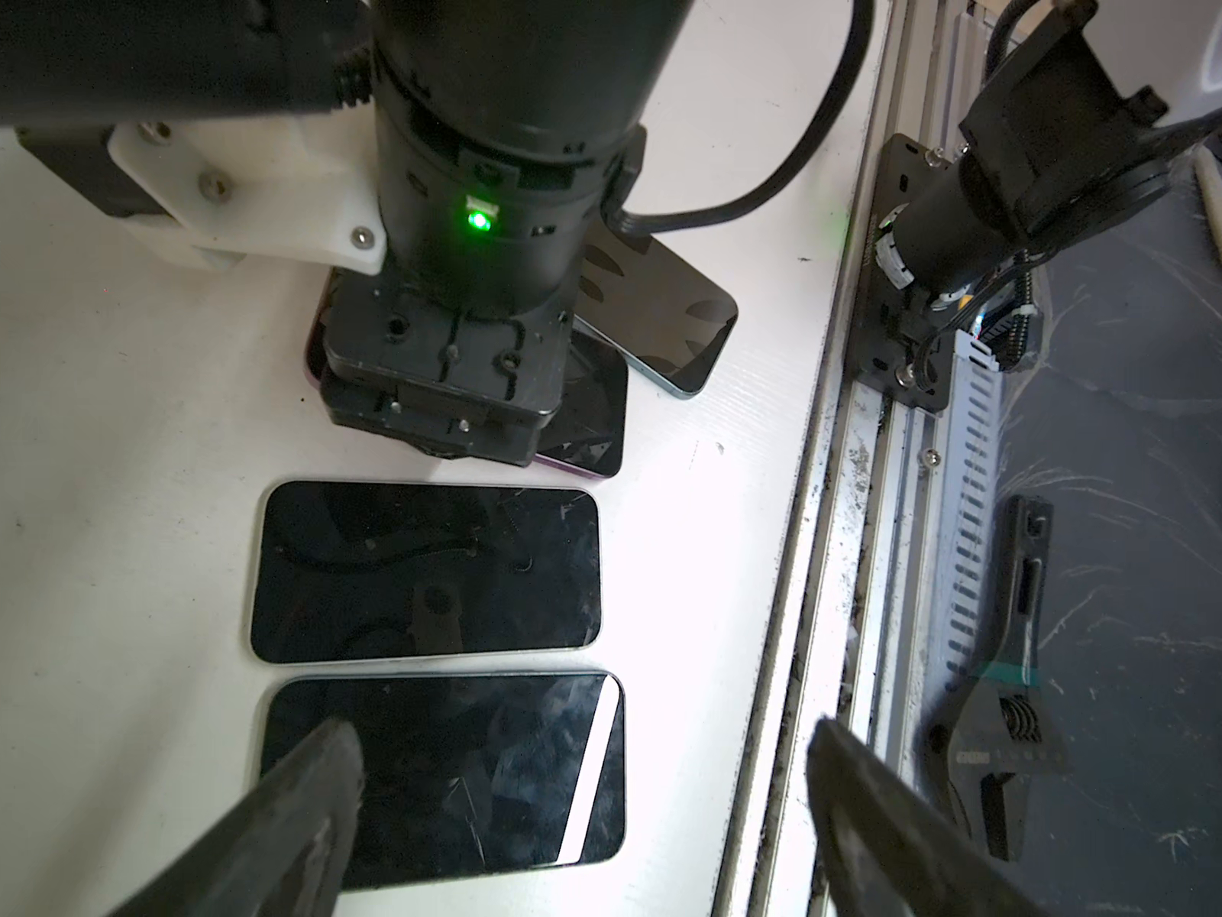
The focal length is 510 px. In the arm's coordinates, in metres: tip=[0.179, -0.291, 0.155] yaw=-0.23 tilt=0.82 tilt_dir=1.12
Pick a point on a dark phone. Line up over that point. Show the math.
Dark phone: at (458, 785)
Going straight down, the gripper lands at: (508, 691)
Gap right in the picture ≈ -0.018 m
Gap up in the picture ≈ -0.033 m
Picture right, in the arm's axes = (cos(yaw), sin(yaw)) = (cos(-0.23), sin(-0.23)) = (0.974, -0.228)
Picture up, in the arm's axes = (-sin(yaw), cos(yaw)) = (0.228, 0.974)
Move = gap right × picture right + gap up × picture up = -0.018 × (0.974, -0.228) + (-0.033) × (0.228, 0.974) = (-0.025, -0.028) m
Target = tip + move = (0.179, -0.291) + (-0.025, -0.028) = (0.154, -0.319) m
Length of the move = √((-0.025)² + (-0.028)²) = 0.038 m
Lined up to begin with (within 0.02 m)? 0.038 ≥ 0.02, so no
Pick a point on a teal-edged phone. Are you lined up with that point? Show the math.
Teal-edged phone: at (676, 325)
Going straight down, the gripper lands at: (508, 691)
Gap right in the picture ≈ 0.086 m
Gap up in the picture ≈ 0.177 m
Picture right, in the arm's axes = (cos(yaw), sin(yaw)) = (cos(-0.23), sin(-0.23)) = (0.974, -0.228)
Picture up, in the arm's axes = (-sin(yaw), cos(yaw)) = (0.228, 0.974)
Move = gap right × picture right + gap up × picture up = 0.086 × (0.974, -0.228) + 0.177 × (0.228, 0.974) = (0.124, 0.153) m
Target = tip + move = (0.179, -0.291) + (0.124, 0.153) = (0.303, -0.138) m
Length of the move = √(0.124² + 0.153²) = 0.197 m
Lined up (within 0.02 m)? 0.197 ≥ 0.02, so no
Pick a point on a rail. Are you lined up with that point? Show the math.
Rail: at (886, 556)
Going straight down, the gripper lands at: (508, 691)
Gap right in the picture ≈ 0.211 m
Gap up in the picture ≈ 0.062 m
Picture right, in the arm's axes = (cos(yaw), sin(yaw)) = (cos(-0.23), sin(-0.23)) = (0.974, -0.228)
Picture up, in the arm's axes = (-sin(yaw), cos(yaw)) = (0.228, 0.974)
Move = gap right × picture right + gap up × picture up = 0.211 × (0.974, -0.228) + 0.062 × (0.228, 0.974) = (0.220, 0.012) m
Target = tip + move = (0.179, -0.291) + (0.220, 0.012) = (0.399, -0.279) m
Length of the move = √(0.220² + 0.012²) = 0.220 m
Lined up (within 0.02 m)? 0.220 ≥ 0.02, so no
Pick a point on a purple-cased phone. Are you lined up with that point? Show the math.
Purple-cased phone: at (588, 421)
Going straight down, the gripper lands at: (508, 691)
Gap right in the picture ≈ 0.036 m
Gap up in the picture ≈ 0.119 m
Picture right, in the arm's axes = (cos(yaw), sin(yaw)) = (cos(-0.23), sin(-0.23)) = (0.974, -0.228)
Picture up, in the arm's axes = (-sin(yaw), cos(yaw)) = (0.228, 0.974)
Move = gap right × picture right + gap up × picture up = 0.036 × (0.974, -0.228) + 0.119 × (0.228, 0.974) = (0.062, 0.108) m
Target = tip + move = (0.179, -0.291) + (0.062, 0.108) = (0.241, -0.183) m
Length of the move = √(0.062² + 0.108²) = 0.125 m
Lined up (within 0.02 m)? 0.125 ≥ 0.02, so no
